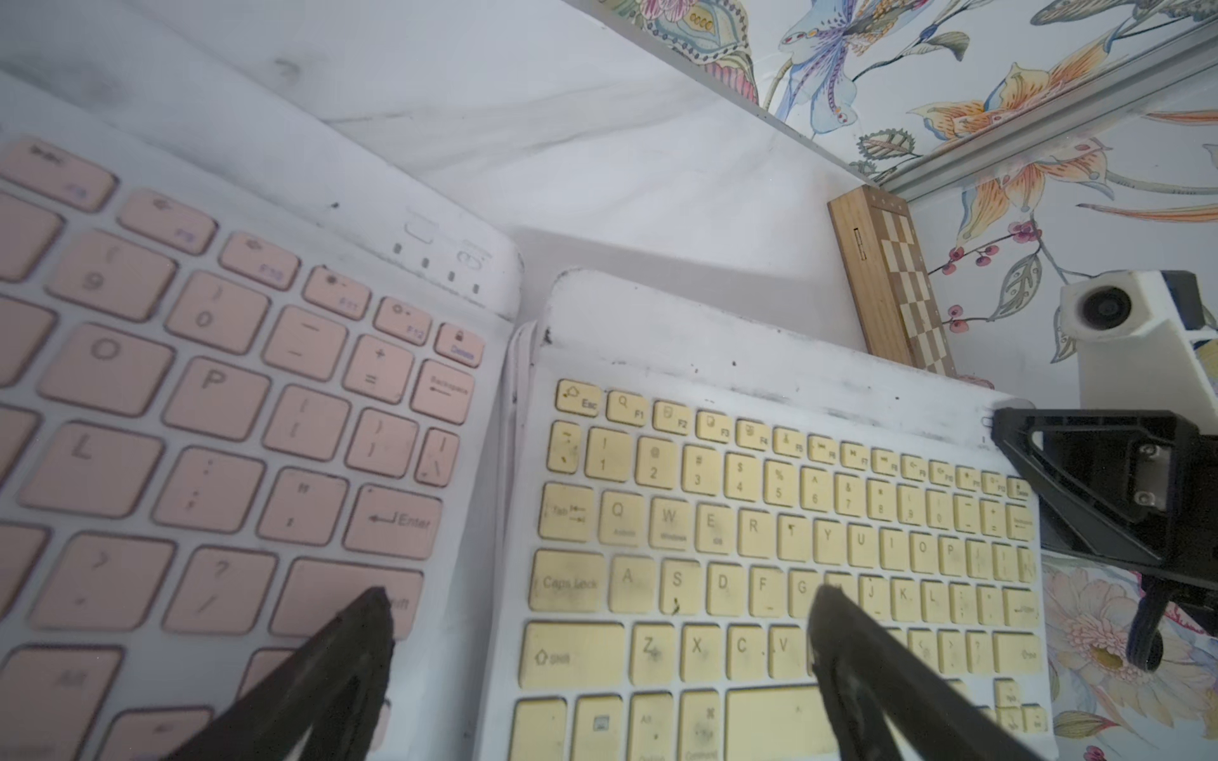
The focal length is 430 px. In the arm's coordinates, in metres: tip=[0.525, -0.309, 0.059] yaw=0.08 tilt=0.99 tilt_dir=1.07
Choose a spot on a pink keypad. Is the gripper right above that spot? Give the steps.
Pink keypad: pixel (154, 215)
Going straight down, the gripper lands at: (547, 598)
Offset right in the picture ~ -0.092 m
Offset up in the picture ~ 0.076 m
Picture right, in the arm's axes = (cos(yaw), sin(yaw)) = (cos(0.08), sin(0.08)) = (0.997, 0.080)
Picture up, in the arm's axes = (-sin(yaw), cos(yaw)) = (-0.080, 0.997)
Move = offset right * picture right + offset up * picture up = -0.092 * (0.997, 0.080) + 0.076 * (-0.080, 0.997) = (-0.098, 0.068) m
Goal = tip + move = (0.525, -0.309) + (-0.098, 0.068) = (0.427, -0.241) m
Length of the move = sqrt((-0.098)**2 + 0.068**2) = 0.119 m
Lined up (within 0.02 m)? 0.119 >= 0.02, so no
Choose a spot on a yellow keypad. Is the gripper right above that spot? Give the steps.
Yellow keypad: pixel (628, 405)
Going straight down, the gripper lands at: (547, 598)
Offset right in the picture ~ 0.022 m
Offset up in the picture ~ 0.050 m
Picture right, in the arm's axes = (cos(yaw), sin(yaw)) = (cos(0.08), sin(0.08)) = (0.997, 0.080)
Picture up, in the arm's axes = (-sin(yaw), cos(yaw)) = (-0.080, 0.997)
Move = offset right * picture right + offset up * picture up = 0.022 * (0.997, 0.080) + 0.050 * (-0.080, 0.997) = (0.018, 0.052) m
Goal = tip + move = (0.525, -0.309) + (0.018, 0.052) = (0.543, -0.257) m
Length of the move = sqrt(0.018**2 + 0.052**2) = 0.055 m
Lined up (within 0.02 m)? 0.055 >= 0.02, so no
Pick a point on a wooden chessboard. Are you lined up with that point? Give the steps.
Wooden chessboard: pixel (877, 239)
Going straight down, the gripper lands at: (547, 598)
Offset right in the picture ~ 0.290 m
Offset up in the picture ~ 0.216 m
Picture right, in the arm's axes = (cos(yaw), sin(yaw)) = (cos(0.08), sin(0.08)) = (0.997, 0.080)
Picture up, in the arm's axes = (-sin(yaw), cos(yaw)) = (-0.080, 0.997)
Move = offset right * picture right + offset up * picture up = 0.290 * (0.997, 0.080) + 0.216 * (-0.080, 0.997) = (0.272, 0.239) m
Goal = tip + move = (0.525, -0.309) + (0.272, 0.239) = (0.797, -0.070) m
Length of the move = sqrt(0.272**2 + 0.239**2) = 0.362 m
Lined up (within 0.02 m)? 0.362 >= 0.02, so no
